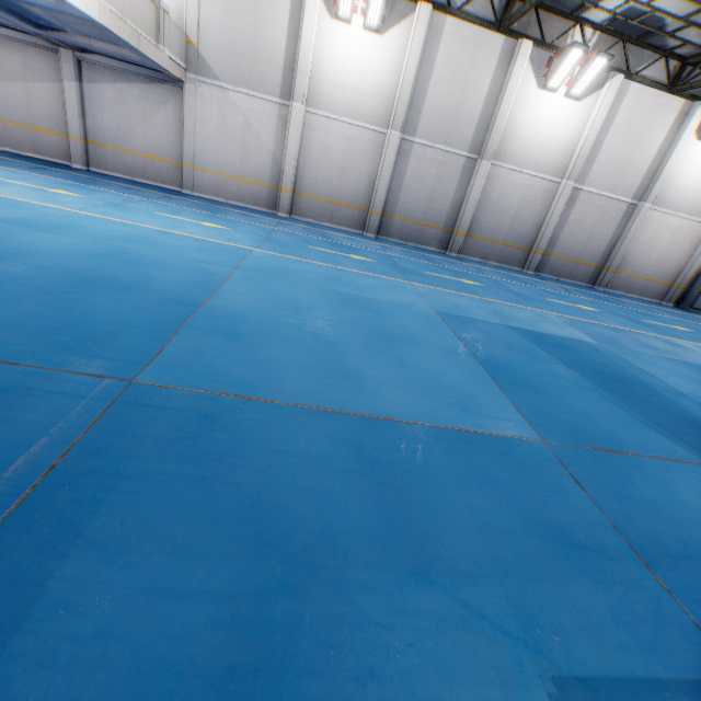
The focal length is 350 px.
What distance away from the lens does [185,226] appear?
8.96m

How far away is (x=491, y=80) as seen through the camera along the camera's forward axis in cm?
1359

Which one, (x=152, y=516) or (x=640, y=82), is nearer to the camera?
(x=152, y=516)

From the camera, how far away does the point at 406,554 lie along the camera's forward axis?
7.03 feet

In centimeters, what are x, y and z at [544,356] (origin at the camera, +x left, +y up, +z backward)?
(-343, -11, -618)

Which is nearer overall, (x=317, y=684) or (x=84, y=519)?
(x=317, y=684)

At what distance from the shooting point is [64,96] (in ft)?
42.4

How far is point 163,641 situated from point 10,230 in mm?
7067

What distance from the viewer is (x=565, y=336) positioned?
25.4 feet

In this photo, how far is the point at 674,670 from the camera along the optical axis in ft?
6.20

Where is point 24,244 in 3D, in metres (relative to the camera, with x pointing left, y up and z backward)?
(4.91, 1.59, -5.28)

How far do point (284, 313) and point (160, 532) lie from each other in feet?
11.8

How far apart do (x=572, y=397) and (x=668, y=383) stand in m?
3.13

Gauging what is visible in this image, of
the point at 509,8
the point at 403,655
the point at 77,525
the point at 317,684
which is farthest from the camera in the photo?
the point at 509,8

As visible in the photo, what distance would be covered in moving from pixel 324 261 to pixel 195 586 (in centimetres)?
807

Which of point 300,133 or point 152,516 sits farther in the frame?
point 300,133

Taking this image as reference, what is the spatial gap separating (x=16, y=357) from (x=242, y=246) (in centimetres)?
597

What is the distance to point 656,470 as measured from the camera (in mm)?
3660

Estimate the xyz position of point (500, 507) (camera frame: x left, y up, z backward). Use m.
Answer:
(-1.14, -1.20, -2.67)

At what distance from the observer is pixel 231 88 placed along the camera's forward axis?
43.1ft

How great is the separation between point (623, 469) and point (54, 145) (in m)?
19.8

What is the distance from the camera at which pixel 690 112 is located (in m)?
14.4

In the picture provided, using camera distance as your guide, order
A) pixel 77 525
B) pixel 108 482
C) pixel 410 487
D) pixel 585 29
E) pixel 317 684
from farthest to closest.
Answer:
pixel 585 29, pixel 410 487, pixel 108 482, pixel 77 525, pixel 317 684
